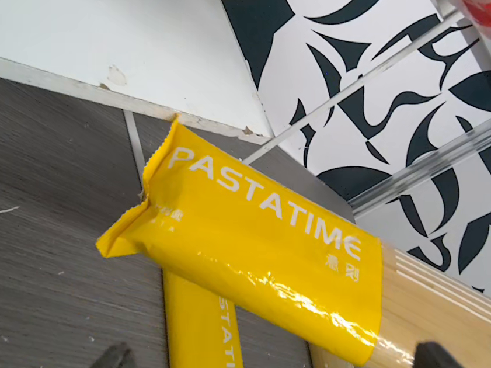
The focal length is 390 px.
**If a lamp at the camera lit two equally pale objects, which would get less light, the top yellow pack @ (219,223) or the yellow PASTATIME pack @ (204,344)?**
the yellow PASTATIME pack

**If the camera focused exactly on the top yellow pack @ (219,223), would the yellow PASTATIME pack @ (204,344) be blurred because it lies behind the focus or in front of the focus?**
behind the focus

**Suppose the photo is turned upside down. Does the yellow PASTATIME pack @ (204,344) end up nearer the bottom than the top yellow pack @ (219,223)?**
no

